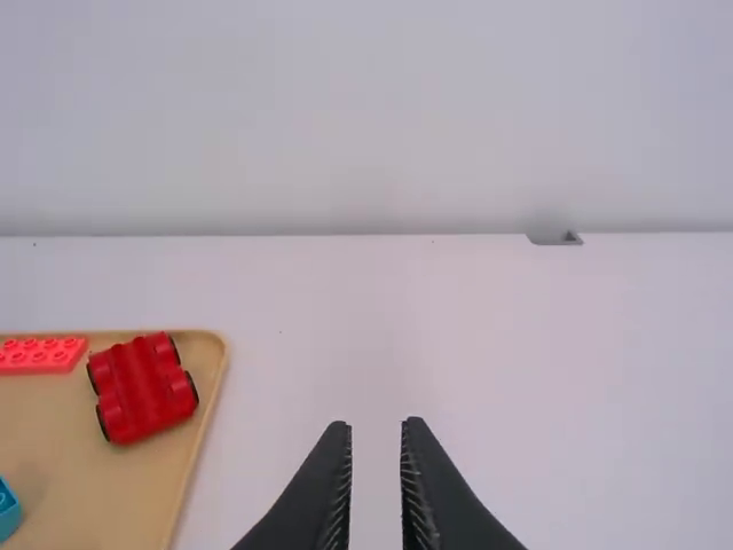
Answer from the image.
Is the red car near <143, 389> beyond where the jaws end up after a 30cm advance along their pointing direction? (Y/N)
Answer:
N
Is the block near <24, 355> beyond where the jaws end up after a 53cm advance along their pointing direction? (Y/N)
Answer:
N
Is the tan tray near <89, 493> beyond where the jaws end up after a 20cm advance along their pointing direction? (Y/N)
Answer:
N
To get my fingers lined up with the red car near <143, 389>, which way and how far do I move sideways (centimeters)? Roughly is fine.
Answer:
left 16
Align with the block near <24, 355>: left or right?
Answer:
left
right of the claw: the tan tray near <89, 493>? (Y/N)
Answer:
N
